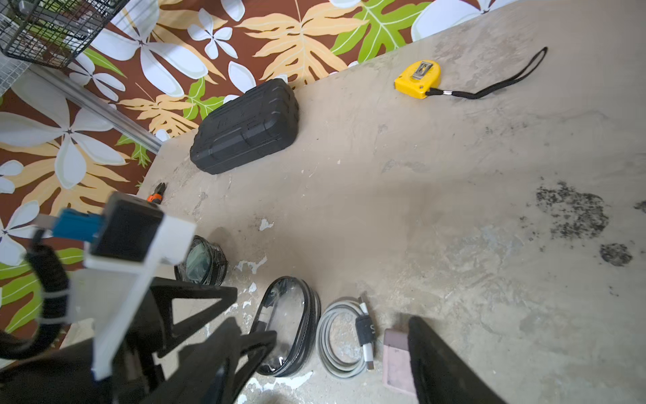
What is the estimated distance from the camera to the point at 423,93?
342 millimetres

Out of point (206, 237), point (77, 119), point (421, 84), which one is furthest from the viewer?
point (77, 119)

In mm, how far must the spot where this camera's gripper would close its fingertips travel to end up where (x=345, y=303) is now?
190

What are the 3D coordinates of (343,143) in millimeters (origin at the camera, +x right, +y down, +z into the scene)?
(39, -94, 395)

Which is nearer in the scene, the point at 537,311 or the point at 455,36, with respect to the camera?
the point at 537,311

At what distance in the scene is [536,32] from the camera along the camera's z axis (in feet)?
1.034

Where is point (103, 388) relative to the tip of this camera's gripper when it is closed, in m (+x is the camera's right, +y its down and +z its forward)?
(-0.124, 0.049, 0.033)

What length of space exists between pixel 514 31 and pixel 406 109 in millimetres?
179

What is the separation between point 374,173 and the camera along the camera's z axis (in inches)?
13.31

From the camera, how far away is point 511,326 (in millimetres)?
204

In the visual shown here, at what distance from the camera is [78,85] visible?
637 millimetres

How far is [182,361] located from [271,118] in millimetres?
354

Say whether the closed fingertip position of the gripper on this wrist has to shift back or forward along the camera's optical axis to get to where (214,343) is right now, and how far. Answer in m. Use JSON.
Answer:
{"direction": "back", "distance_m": 0.019}

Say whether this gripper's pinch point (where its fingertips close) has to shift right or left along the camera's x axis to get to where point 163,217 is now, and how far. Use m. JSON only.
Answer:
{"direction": "left", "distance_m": 0.099}

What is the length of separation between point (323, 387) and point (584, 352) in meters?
0.234

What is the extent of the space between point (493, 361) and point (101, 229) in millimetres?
307

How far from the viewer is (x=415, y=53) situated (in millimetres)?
408

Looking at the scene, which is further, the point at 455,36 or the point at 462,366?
the point at 455,36

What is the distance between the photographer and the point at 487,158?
274 mm

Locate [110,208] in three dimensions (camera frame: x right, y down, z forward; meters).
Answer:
(-0.117, 0.004, 0.125)

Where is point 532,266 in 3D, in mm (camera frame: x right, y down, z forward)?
(200, 58, 214)

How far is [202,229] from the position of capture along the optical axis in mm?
478

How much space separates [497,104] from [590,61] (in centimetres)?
9.8

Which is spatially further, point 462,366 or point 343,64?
point 343,64

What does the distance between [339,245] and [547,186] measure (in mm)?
237

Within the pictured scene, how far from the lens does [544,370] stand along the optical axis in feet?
0.606

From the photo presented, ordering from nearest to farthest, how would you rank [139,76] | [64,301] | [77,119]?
[64,301] < [139,76] < [77,119]
